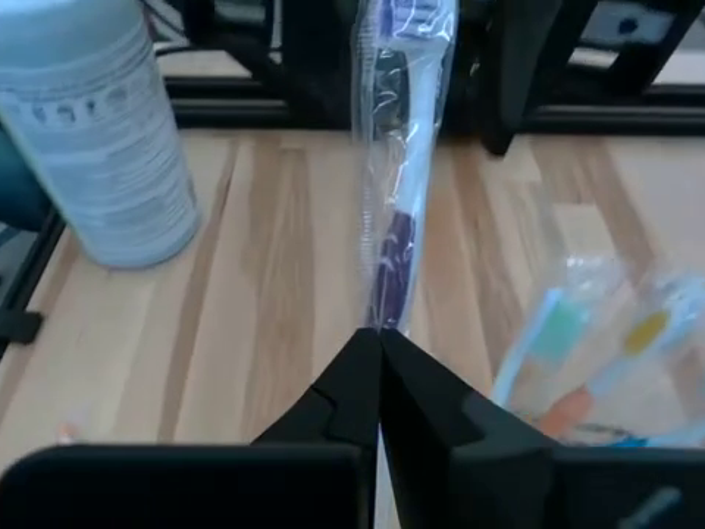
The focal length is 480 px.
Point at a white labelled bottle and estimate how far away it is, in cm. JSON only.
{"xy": [56, 53], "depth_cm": 26.1}
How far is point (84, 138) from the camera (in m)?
0.300
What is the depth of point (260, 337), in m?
0.366
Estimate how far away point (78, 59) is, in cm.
26.8
